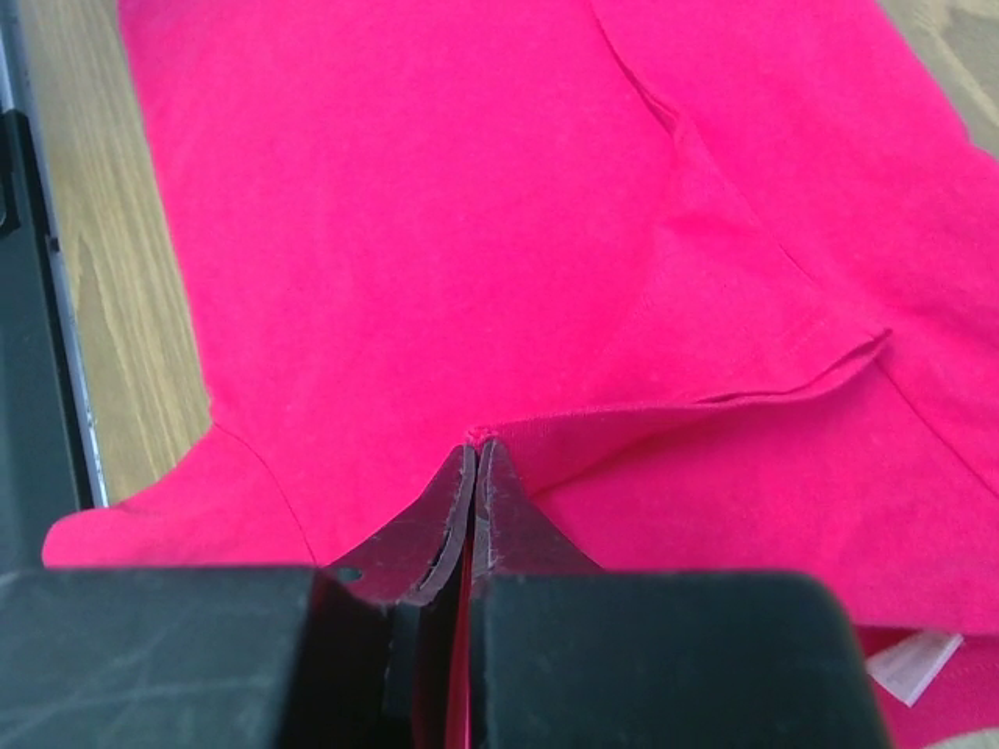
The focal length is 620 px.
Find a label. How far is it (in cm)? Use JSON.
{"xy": [910, 663], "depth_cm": 19.7}
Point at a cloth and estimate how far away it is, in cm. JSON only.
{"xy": [667, 248], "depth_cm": 25.4}
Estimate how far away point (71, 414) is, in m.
0.363
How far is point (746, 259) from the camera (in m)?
0.241
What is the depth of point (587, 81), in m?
0.288
